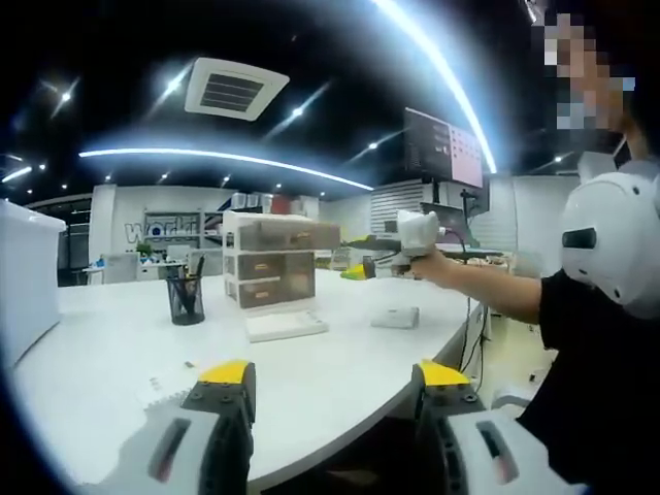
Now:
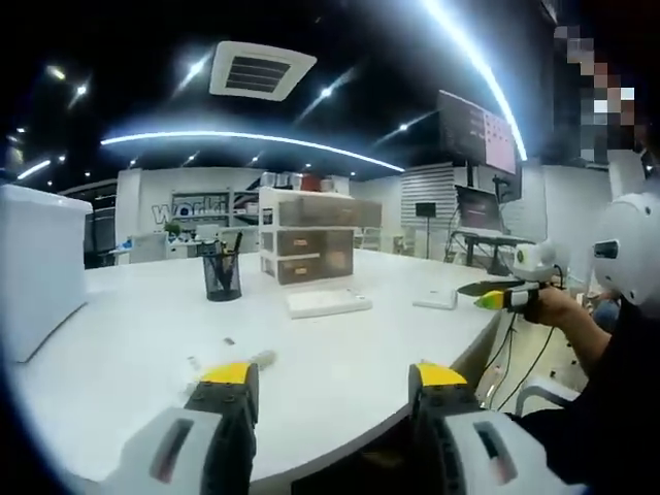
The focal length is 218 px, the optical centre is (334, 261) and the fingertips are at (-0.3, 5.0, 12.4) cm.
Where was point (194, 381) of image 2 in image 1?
[154, 400]
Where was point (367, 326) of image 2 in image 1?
[324, 348]
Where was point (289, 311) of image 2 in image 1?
[248, 335]
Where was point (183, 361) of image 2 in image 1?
[145, 382]
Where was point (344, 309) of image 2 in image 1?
[301, 333]
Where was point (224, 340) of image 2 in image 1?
[185, 363]
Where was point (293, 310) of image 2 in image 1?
[251, 334]
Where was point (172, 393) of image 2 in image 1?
[137, 412]
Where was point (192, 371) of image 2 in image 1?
[153, 391]
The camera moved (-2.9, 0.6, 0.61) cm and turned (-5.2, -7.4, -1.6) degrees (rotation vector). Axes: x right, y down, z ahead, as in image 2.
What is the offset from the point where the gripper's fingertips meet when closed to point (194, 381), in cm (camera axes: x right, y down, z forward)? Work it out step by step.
In image 1: (154, 400)
Lens distortion: too large to triangulate
Depth by eye ≈ 15.4 cm
Right of the camera ≈ -13.5 cm
Down from the camera ≈ 11.6 cm
Offset = (right, down, depth) - fingertips = (-13.5, 11.6, 15.4) - (-0.3, 5.0, 12.4) = (-13.2, 6.6, 3.0) cm
Would the fingertips close on that exact spot? no
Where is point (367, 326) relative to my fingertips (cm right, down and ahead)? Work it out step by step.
In image 1: (324, 348)
Lens distortion: too large to triangulate
Depth by eye ≈ 31.4 cm
Right of the camera ≈ 5.0 cm
Down from the camera ≈ 9.8 cm
Offset = (right, down, depth) - fingertips = (5.0, 9.8, 31.4) - (-0.3, 5.0, 12.4) = (5.3, 4.8, 19.0) cm
Would the fingertips close on that exact spot? no
